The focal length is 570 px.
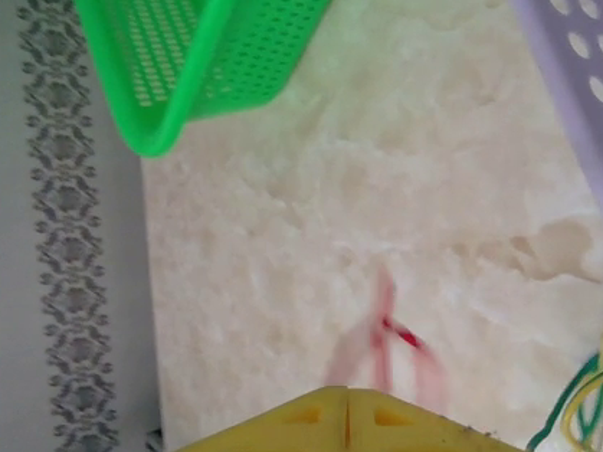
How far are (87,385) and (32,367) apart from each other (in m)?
0.066

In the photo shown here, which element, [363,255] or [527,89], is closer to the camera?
[527,89]

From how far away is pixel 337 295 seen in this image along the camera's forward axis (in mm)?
376

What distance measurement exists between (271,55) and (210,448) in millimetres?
307

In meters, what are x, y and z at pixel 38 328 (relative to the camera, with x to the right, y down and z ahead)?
(-0.298, 0.116, 0.671)

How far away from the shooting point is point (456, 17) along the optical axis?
0.269m

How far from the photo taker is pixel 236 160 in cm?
47.2

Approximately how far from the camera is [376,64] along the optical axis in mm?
321

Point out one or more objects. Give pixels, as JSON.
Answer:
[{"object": "blurred red cable", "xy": [409, 339]}]

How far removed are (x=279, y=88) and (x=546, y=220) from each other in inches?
8.42

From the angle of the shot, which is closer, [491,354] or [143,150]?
[491,354]

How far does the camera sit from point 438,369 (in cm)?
30.8

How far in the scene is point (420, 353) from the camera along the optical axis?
31.7 cm

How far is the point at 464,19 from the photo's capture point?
26.6 centimetres

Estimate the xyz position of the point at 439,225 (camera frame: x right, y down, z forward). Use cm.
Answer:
(7.3, 0.0, 29.5)

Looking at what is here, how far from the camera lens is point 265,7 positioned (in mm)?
308

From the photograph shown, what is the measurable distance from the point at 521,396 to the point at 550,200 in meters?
0.095

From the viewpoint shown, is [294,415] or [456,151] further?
[456,151]
